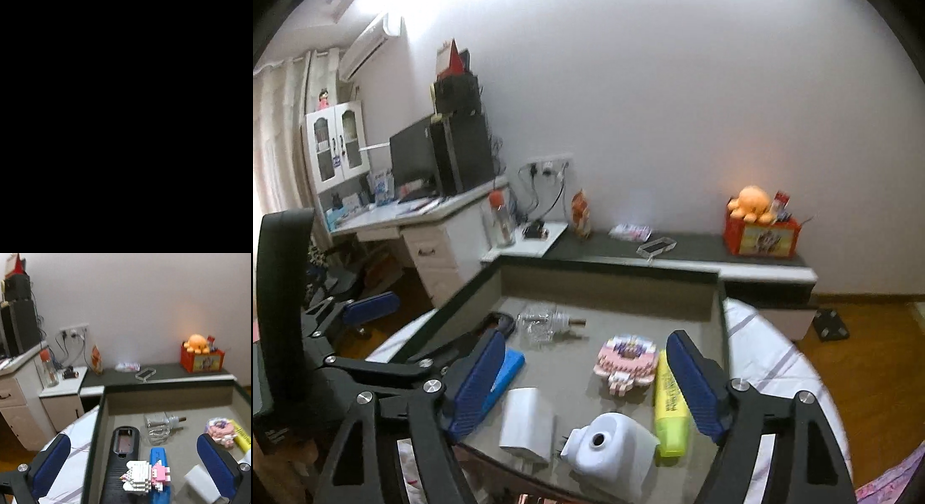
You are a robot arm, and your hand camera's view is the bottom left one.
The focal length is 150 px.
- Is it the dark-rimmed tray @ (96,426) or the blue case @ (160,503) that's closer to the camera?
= blue case
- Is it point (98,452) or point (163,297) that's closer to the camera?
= point (98,452)
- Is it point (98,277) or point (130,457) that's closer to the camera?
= point (130,457)
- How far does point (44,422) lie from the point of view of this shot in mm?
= 933
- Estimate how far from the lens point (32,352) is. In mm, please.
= 871
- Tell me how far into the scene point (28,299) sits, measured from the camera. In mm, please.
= 844
